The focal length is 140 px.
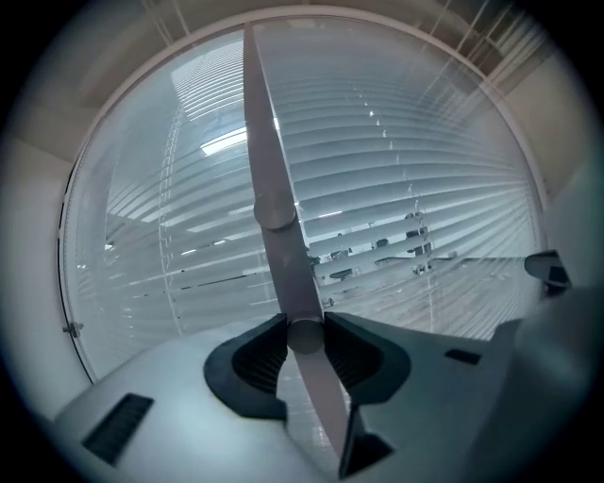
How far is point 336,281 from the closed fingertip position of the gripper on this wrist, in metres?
0.049

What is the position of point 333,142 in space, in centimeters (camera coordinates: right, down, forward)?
(3.8, -12.6, 15.6)

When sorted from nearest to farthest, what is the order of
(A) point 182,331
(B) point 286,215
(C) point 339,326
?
(C) point 339,326, (B) point 286,215, (A) point 182,331

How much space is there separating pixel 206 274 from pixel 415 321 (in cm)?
27.1

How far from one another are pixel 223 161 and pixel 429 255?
296mm

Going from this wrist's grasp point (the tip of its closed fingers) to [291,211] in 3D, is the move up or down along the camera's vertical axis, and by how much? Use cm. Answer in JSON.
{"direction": "up", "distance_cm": 7.8}

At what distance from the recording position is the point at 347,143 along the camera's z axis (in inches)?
6.16

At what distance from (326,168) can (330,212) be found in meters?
0.054

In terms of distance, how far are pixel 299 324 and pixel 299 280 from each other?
3.3 centimetres

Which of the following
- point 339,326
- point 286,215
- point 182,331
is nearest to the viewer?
point 339,326

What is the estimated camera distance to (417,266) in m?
0.148

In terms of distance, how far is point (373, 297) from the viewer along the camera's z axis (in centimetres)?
14.7

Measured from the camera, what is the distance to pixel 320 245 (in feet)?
0.494

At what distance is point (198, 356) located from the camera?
5.41 inches

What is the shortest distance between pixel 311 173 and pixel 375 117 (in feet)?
0.487

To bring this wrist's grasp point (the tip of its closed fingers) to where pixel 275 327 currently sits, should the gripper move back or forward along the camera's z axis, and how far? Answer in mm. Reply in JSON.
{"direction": "back", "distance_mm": 28}

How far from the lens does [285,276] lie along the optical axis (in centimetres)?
10.8

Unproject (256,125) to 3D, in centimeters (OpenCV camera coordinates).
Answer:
(-5.0, -12.5, 12.4)

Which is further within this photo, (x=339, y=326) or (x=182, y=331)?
(x=182, y=331)

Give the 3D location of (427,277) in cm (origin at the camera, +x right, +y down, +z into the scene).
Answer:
(16.1, 4.6, 14.7)

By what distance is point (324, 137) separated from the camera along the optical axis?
157 mm

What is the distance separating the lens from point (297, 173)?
15.3 centimetres

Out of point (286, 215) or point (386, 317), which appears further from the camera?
point (386, 317)

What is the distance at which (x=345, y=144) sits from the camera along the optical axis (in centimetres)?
15.6

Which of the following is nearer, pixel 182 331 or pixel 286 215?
pixel 286 215

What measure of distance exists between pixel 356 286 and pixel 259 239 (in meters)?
0.119

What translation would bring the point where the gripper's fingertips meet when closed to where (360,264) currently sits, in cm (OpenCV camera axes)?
(5.4, -2.9, 4.0)
